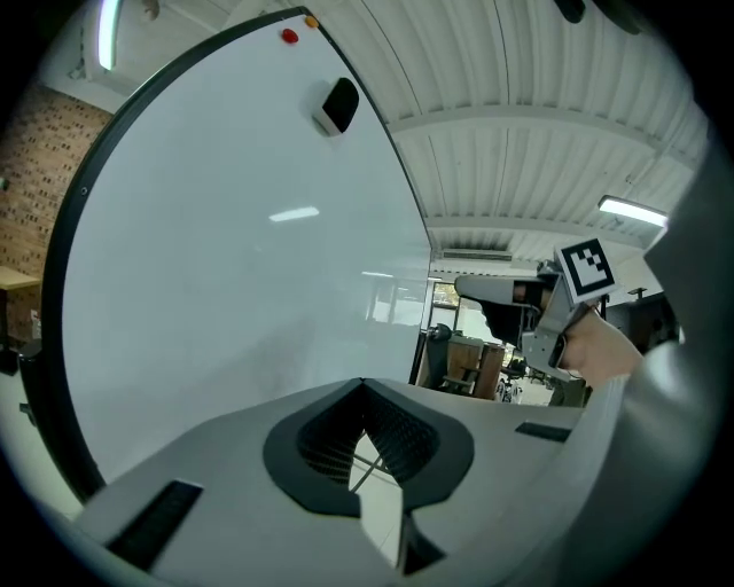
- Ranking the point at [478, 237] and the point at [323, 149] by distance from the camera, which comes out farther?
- The point at [478, 237]
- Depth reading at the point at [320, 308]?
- 25.7 cm
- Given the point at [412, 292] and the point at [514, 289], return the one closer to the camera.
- The point at [514, 289]
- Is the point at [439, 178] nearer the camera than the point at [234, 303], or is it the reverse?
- The point at [234, 303]
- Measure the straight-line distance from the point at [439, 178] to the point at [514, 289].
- 230.7 cm
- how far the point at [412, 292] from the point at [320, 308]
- 55.7 cm
